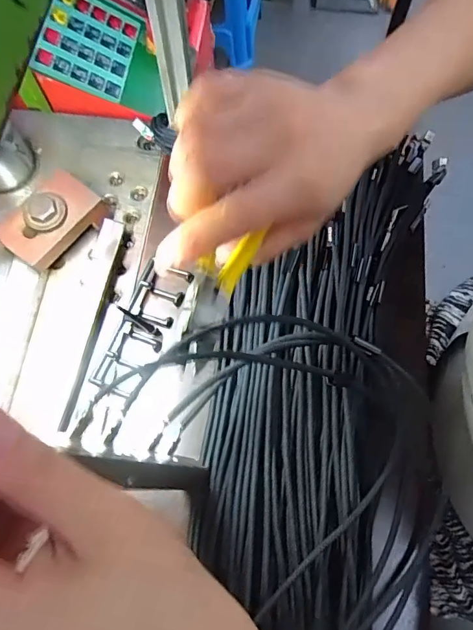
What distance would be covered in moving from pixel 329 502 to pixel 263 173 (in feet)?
0.64

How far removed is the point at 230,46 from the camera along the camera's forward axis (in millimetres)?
1468

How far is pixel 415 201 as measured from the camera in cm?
36.3

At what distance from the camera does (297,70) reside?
1862 millimetres

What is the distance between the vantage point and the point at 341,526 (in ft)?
0.81

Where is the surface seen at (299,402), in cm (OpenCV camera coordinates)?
(4.3, 5.9, 28.0)

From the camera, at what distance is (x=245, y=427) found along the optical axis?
28.0 cm

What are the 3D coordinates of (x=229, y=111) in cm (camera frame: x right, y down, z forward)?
(-0.3, -9.5, 20.8)

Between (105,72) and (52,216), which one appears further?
(105,72)

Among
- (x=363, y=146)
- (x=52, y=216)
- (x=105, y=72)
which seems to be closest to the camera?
(x=363, y=146)

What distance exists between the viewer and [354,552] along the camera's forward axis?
24.1 centimetres

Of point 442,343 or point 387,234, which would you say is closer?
point 387,234

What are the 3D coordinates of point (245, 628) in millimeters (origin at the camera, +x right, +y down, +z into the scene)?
(3, 118, 151)

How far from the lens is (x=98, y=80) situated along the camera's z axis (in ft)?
1.54

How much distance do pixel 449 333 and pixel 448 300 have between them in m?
0.05

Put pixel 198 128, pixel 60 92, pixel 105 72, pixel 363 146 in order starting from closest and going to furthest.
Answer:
pixel 198 128 < pixel 363 146 < pixel 60 92 < pixel 105 72

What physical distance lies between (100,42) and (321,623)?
1.860 feet

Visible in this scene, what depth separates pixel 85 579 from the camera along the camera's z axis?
11.8cm

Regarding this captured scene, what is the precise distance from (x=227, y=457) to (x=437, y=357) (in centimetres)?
27.0

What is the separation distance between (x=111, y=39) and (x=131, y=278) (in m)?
0.31

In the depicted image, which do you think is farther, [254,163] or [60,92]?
[60,92]

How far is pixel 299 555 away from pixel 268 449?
0.07 m

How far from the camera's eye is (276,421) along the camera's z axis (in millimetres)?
279
